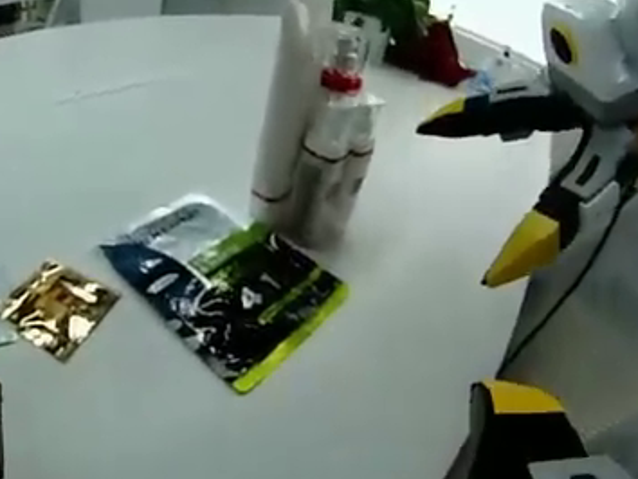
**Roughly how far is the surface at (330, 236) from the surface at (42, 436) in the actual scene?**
about 10.0 inches

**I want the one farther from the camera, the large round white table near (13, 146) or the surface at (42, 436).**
the large round white table near (13, 146)

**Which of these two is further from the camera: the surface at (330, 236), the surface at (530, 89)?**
the surface at (330, 236)

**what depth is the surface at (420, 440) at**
about 8.1 inches

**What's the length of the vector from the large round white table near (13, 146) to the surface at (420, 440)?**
about 18.1 inches

